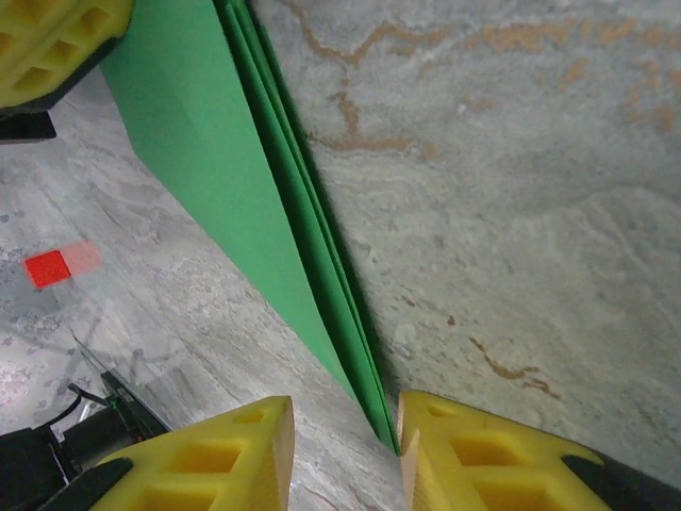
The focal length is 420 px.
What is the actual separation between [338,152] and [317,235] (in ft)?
0.06

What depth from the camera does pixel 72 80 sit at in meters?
0.12

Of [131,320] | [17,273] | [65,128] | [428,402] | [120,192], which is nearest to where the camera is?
[428,402]

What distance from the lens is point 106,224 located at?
0.757 feet

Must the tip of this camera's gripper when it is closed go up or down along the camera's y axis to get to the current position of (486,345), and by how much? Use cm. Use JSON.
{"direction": "up", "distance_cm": 2.0}

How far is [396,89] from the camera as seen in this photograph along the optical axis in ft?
0.21

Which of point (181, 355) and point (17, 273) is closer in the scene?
point (181, 355)

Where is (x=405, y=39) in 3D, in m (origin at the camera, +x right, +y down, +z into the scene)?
(0.009, -0.032, 0.061)

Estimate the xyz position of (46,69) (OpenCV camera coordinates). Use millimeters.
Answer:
(-81, -51, 112)

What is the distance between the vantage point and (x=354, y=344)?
9.5 centimetres

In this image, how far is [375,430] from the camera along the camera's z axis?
104 mm

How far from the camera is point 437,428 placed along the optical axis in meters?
0.07

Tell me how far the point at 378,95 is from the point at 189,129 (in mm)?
66

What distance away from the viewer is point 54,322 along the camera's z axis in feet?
2.17

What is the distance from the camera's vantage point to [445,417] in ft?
0.26

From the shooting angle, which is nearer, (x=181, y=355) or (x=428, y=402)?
(x=428, y=402)

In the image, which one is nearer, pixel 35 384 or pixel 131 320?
pixel 131 320

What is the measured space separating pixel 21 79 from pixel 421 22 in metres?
0.11

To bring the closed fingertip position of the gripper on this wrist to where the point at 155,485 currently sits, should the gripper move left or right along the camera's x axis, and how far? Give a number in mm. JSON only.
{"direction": "left", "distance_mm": 28}

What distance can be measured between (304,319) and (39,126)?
12.5 cm

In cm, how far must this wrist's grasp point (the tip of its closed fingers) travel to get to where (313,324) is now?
2.4

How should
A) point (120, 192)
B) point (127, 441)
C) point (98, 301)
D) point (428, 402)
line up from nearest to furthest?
point (428, 402) < point (120, 192) < point (98, 301) < point (127, 441)

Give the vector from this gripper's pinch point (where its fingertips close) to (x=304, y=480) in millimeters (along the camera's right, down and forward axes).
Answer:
(-16, 54, 71)

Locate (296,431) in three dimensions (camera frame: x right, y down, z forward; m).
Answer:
(-0.017, 0.064, 0.151)

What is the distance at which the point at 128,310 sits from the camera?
11.04 inches

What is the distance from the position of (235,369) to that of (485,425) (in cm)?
12.1
